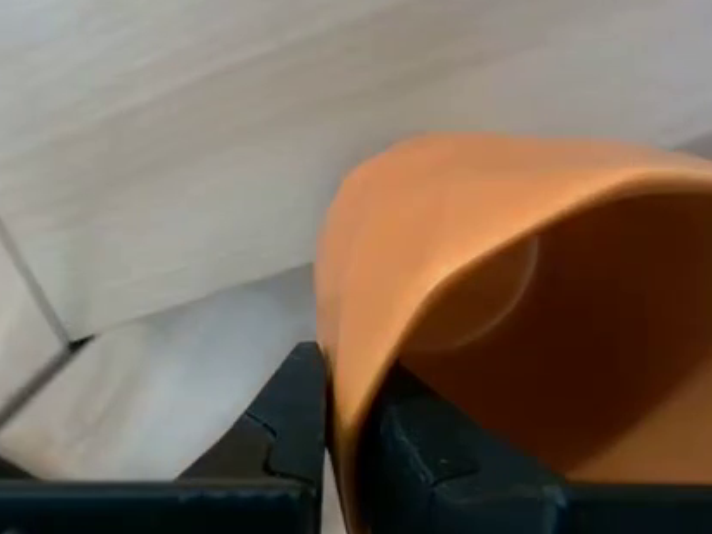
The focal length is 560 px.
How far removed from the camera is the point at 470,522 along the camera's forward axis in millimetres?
51

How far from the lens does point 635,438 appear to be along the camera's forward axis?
0.128 meters

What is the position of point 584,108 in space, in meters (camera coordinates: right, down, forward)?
(0.064, -0.045, 0.166)

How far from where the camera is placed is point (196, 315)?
0.806 ft

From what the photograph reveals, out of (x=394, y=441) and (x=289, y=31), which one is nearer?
(x=394, y=441)

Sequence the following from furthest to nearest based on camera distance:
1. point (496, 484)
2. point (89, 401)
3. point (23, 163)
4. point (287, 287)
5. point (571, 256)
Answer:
point (89, 401), point (287, 287), point (23, 163), point (571, 256), point (496, 484)

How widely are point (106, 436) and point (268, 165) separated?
0.603 ft

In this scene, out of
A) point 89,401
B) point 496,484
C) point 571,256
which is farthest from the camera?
point 89,401

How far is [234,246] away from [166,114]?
1.86 inches

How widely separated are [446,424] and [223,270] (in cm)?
13.1

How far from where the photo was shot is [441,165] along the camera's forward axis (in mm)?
125

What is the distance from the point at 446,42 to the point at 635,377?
0.327 ft

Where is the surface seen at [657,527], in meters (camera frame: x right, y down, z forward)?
(0.019, 0.017, 0.038)

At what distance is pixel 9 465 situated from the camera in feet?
0.925

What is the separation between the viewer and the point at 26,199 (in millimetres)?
182

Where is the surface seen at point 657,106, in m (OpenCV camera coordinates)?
(0.083, -0.045, 0.165)

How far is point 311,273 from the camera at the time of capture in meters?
0.235

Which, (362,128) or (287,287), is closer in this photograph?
(362,128)

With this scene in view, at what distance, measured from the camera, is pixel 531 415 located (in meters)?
0.145

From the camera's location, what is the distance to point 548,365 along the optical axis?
152 mm

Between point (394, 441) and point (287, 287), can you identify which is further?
point (287, 287)

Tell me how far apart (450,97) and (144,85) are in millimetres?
92
